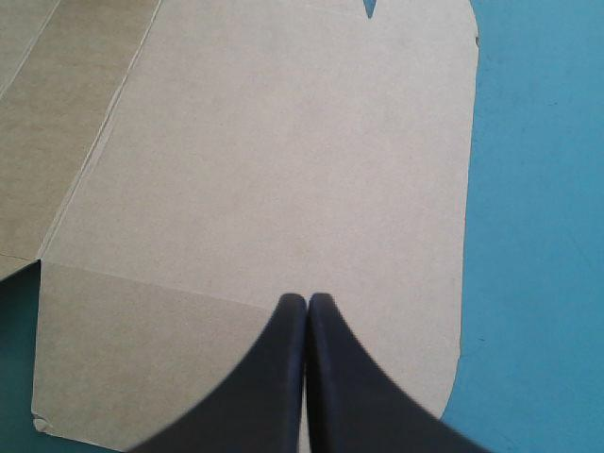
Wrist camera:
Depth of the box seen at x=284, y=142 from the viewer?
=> 0.368m
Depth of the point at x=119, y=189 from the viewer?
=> 0.342m
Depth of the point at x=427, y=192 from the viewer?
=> 0.354m
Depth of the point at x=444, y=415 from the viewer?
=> 0.287m
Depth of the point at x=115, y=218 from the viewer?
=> 0.331m
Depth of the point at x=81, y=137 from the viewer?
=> 0.358m
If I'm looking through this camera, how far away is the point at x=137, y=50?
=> 0.398m
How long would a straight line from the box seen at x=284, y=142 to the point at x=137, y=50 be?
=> 0.152m
